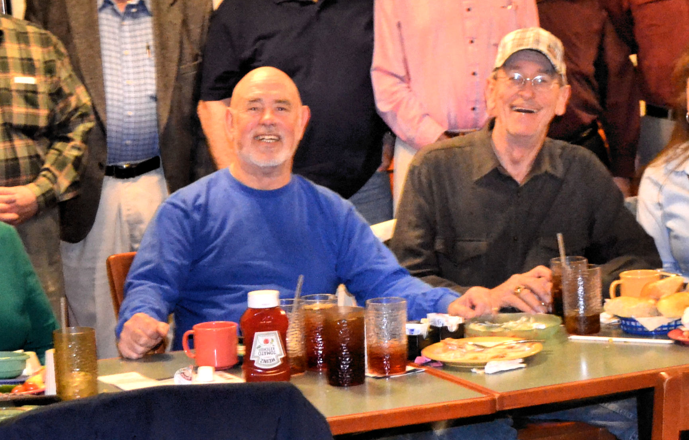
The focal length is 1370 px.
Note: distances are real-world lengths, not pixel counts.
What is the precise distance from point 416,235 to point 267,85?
0.59m

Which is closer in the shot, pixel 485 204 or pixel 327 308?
pixel 327 308

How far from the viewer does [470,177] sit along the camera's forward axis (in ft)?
11.6

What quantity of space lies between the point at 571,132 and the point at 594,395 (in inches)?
84.9

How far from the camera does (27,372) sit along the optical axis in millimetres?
2680

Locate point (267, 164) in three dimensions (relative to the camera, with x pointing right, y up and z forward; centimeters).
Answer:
(-18, 13, 322)

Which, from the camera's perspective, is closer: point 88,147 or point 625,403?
point 625,403

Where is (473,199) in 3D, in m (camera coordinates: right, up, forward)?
(0.33, 0.05, 3.53)

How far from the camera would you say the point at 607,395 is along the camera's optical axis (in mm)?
2860

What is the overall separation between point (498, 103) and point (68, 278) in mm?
1790

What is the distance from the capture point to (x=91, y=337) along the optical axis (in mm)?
2472

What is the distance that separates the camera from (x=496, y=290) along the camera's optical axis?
3185 millimetres

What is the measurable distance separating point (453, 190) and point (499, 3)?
1093 millimetres

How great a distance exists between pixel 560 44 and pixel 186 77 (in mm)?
1338

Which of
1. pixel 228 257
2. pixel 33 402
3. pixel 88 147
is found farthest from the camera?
pixel 88 147

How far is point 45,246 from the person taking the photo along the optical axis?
4.17 meters

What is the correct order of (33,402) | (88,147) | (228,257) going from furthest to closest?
(88,147)
(228,257)
(33,402)

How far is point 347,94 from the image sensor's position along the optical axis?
14.2ft

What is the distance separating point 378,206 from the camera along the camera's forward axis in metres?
4.53

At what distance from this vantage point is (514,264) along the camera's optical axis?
3545 millimetres

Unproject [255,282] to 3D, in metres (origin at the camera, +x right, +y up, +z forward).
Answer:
(-0.21, -0.15, 3.23)

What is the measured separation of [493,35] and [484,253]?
3.55 ft

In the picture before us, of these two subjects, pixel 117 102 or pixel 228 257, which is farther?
pixel 117 102
